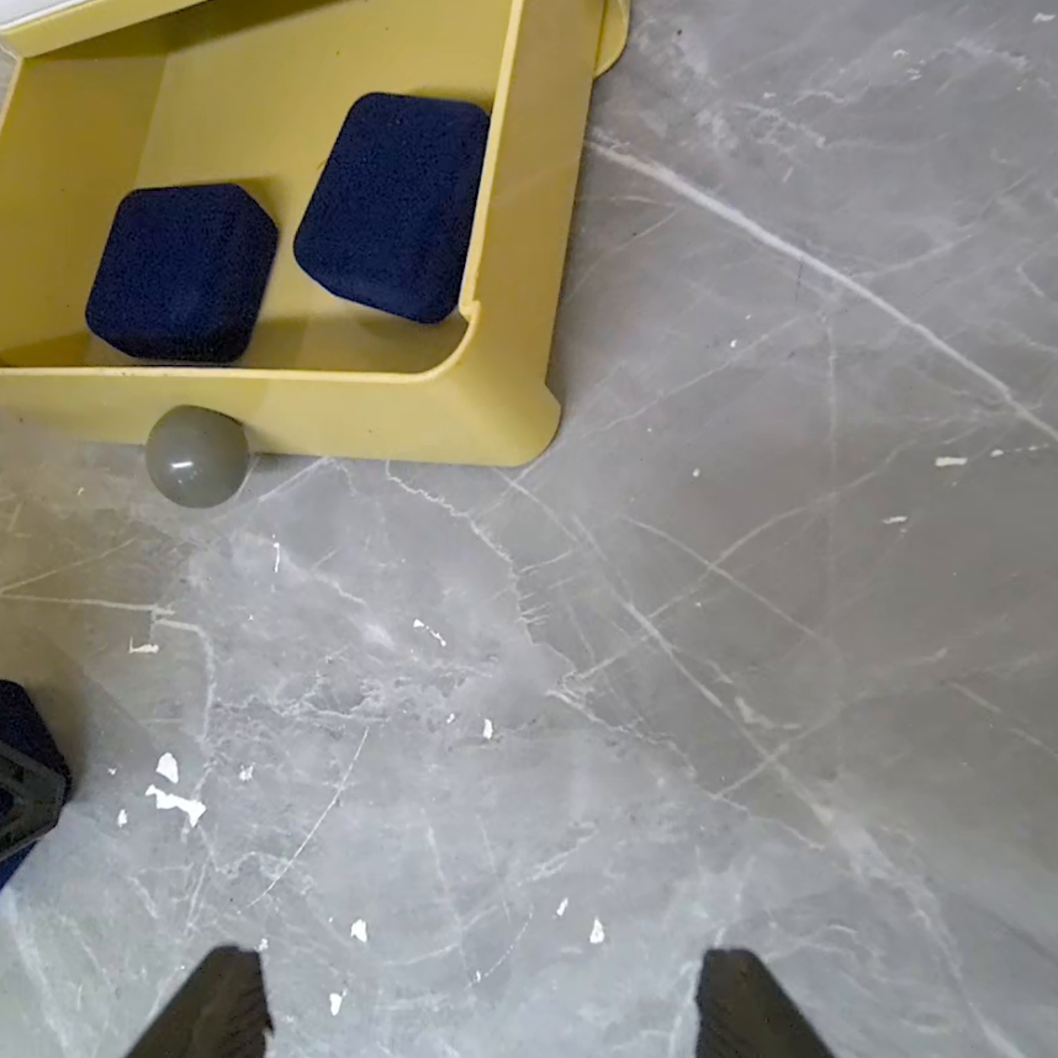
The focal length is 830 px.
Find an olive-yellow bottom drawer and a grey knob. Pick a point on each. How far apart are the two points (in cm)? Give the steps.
Olive-yellow bottom drawer: at (232, 387), depth ≈ 22.0 cm
Grey knob: at (195, 455), depth ≈ 23.7 cm
Difference in the image plane ≈ 2.2 cm
Depth difference = 23.7 − 22.0 = 1.7 cm
Straight-line distance = √(difference in the image plane² + depth difference²) = √(2.2² + 1.7²) = 2.8 cm
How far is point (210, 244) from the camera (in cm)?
27.9
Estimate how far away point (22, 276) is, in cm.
29.7
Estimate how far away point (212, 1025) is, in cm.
8.0
